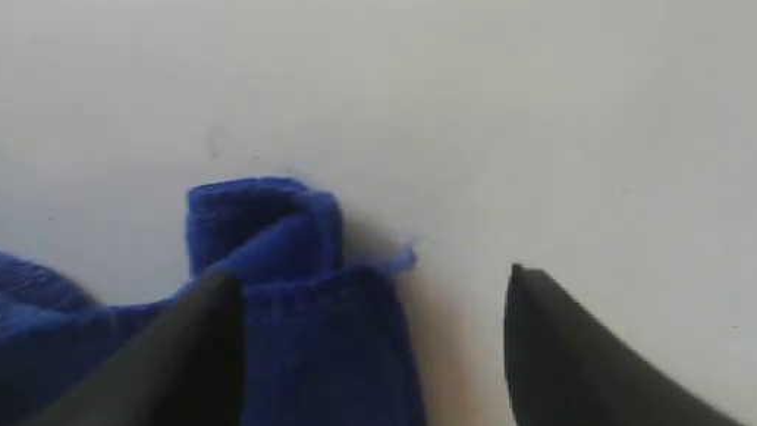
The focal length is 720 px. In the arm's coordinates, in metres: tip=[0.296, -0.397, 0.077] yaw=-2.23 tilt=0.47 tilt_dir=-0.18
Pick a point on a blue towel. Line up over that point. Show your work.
Blue towel: at (304, 404)
Spot straight below the gripper: (417, 279)
Error right in the picture ≈ -0.022 m
Error up in the picture ≈ -0.024 m
Picture right, in the arm's axes = (cos(yaw), sin(yaw)) = (cos(-2.23), sin(-2.23)) = (-0.612, -0.790)
Picture up, in the arm's axes = (-sin(yaw), cos(yaw)) = (0.790, -0.612)
Move = error right * picture right + error up * picture up = -0.022 * (-0.612, -0.790) + (-0.024) * (0.790, -0.612) = (-0.005, 0.032) m
Goal = tip + move = (0.296, -0.397) + (-0.005, 0.032) = (0.291, -0.365) m
Distance to move = sqrt((-0.005)^2 + 0.032^2) = 0.032 m
Lined up to begin with (within 0.02 m)? 0.032 >= 0.02, so no
